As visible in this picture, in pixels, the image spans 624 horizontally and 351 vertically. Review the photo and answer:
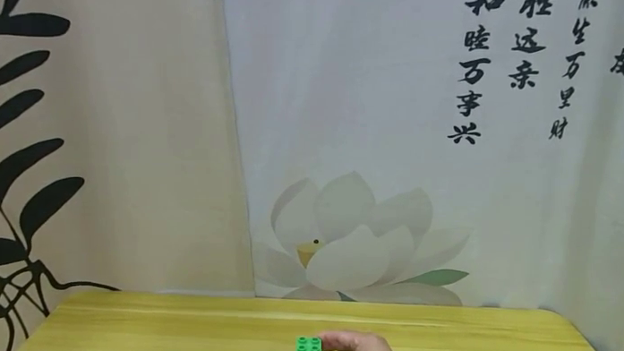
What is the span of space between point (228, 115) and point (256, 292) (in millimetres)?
409

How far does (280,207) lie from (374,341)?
33.4 cm

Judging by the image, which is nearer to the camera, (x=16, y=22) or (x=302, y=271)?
(x=16, y=22)

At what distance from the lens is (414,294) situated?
2.822ft

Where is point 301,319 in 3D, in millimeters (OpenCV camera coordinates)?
(-21, 301, 800)

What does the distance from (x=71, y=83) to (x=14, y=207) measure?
0.799 feet

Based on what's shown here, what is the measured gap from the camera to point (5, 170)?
25.93 inches

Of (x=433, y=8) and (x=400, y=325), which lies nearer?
(x=433, y=8)

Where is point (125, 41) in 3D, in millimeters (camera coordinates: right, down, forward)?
(-273, -216, 617)

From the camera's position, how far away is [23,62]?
63.2cm

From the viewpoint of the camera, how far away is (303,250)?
0.810 m

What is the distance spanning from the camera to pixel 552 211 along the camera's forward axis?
778 mm

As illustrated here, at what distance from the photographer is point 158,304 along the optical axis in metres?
0.812

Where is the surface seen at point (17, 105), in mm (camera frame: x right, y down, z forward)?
(-461, -122, 651)

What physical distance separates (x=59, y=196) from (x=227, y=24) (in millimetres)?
444

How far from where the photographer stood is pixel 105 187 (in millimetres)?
738

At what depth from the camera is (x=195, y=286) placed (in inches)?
33.34

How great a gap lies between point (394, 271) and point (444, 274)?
96mm

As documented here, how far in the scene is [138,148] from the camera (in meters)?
0.700

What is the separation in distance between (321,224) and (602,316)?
0.504 meters
